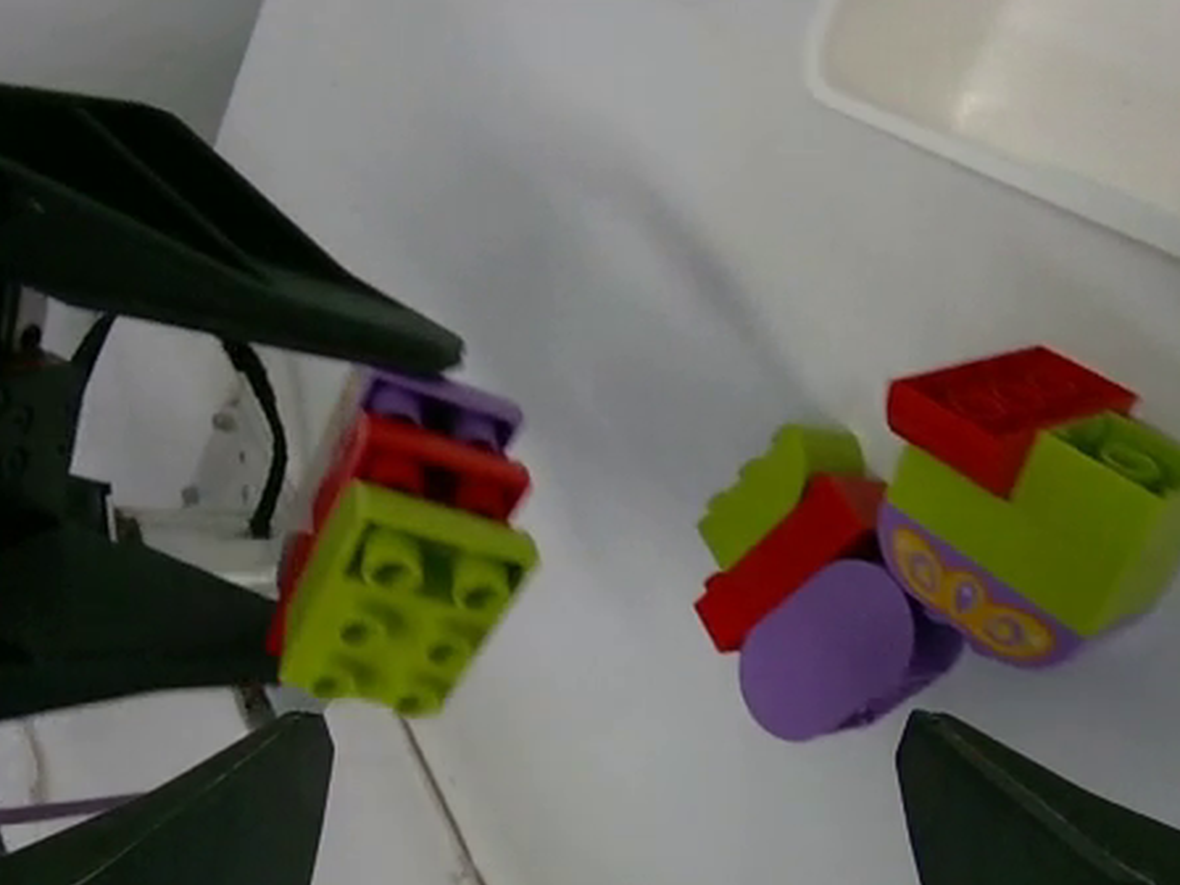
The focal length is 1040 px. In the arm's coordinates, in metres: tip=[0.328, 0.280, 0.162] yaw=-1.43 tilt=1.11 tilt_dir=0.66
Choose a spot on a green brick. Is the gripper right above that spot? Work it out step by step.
Green brick: pixel (406, 586)
Where the gripper would land: (1083, 678)
Error right in the image ≈ -0.041 m
Error up in the image ≈ 0.022 m
Image right, in the arm's axes = (cos(yaw), sin(yaw)) = (cos(-1.43), sin(-1.43)) = (0.140, -0.990)
Image up, in the arm's axes = (-sin(yaw), cos(yaw)) = (0.990, 0.140)
Move = error right × image right + error up × image up = -0.041 × (0.140, -0.990) + 0.022 × (0.990, 0.140) = (0.016, 0.044) m
Target = tip + move = (0.328, 0.280) + (0.016, 0.044) = (0.344, 0.324) m
Length of the move = √(0.016² + 0.044²) = 0.047 m
Lined up (within 0.02 m)? 0.047 ≥ 0.02, so no
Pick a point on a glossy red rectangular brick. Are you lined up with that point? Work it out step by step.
Glossy red rectangular brick: pixel (973, 414)
Where the gripper would land: (1083, 678)
Error right in the image ≈ -0.005 m
Error up in the image ≈ 0.063 m
Image right, in the arm's axes = (cos(yaw), sin(yaw)) = (cos(-1.43), sin(-1.43)) = (0.140, -0.990)
Image up, in the arm's axes = (-sin(yaw), cos(yaw)) = (0.990, 0.140)
Move = error right × image right + error up × image up = -0.005 × (0.140, -0.990) + 0.063 × (0.990, 0.140) = (0.062, 0.014) m
Target = tip + move = (0.328, 0.280) + (0.062, 0.014) = (0.390, 0.294) m
Length of the move = √(0.062² + 0.014²) = 0.064 m
Lined up (within 0.02 m)? 0.064 ≥ 0.02, so no
